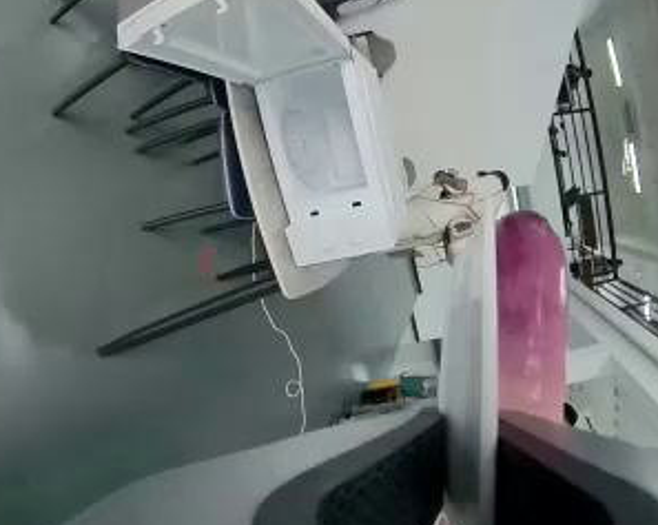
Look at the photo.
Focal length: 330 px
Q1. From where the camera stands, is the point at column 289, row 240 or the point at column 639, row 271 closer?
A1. the point at column 289, row 240

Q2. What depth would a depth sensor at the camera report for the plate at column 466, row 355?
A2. 0.10 m

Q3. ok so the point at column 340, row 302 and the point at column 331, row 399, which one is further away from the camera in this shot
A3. the point at column 340, row 302

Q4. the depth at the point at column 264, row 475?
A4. 0.08 m

